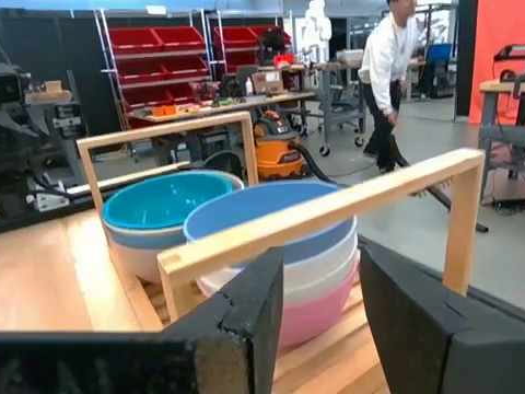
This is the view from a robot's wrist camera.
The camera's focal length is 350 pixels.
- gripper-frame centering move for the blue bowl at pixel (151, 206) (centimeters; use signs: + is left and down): (19.0, 11.6)
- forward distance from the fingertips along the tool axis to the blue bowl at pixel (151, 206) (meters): 0.337
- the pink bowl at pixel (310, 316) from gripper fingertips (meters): 0.178
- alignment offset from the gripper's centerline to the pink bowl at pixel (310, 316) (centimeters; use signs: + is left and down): (-0.8, 12.4)
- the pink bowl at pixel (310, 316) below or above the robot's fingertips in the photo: below
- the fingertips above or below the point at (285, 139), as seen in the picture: below
